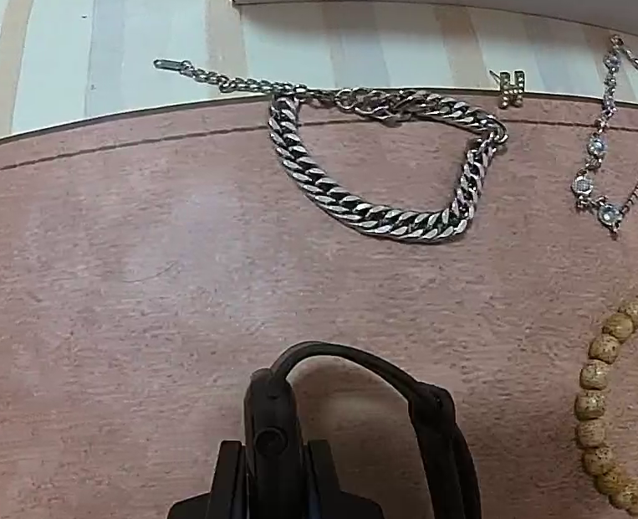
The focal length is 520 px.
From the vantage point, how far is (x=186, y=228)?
5.72 inches

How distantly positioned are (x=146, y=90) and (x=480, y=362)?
0.13 meters

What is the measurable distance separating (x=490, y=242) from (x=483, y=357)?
34mm

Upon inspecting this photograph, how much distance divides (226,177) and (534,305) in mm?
100

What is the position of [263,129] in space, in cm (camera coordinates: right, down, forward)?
(-1.6, -4.0, 15.3)

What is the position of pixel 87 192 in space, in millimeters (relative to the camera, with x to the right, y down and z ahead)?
(-71, -22, 146)

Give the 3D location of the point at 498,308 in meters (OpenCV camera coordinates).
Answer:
(0.053, 0.013, 0.145)

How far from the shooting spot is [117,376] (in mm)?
134

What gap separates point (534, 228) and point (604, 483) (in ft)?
0.27

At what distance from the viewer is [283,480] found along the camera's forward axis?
9.3 centimetres

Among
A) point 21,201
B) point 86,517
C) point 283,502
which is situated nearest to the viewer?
point 283,502

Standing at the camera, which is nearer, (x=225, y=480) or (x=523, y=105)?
(x=225, y=480)

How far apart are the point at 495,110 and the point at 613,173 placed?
0.05 meters

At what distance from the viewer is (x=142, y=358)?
13.6 centimetres

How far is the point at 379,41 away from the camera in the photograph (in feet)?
0.54

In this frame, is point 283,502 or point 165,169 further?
point 165,169

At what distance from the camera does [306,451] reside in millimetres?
105

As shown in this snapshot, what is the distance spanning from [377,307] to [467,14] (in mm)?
114

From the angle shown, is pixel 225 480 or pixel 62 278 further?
pixel 62 278

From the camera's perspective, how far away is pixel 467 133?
0.515ft

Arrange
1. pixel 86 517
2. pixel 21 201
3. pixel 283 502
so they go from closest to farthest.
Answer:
pixel 283 502, pixel 86 517, pixel 21 201

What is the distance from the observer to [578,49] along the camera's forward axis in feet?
0.56

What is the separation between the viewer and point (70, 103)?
153 mm
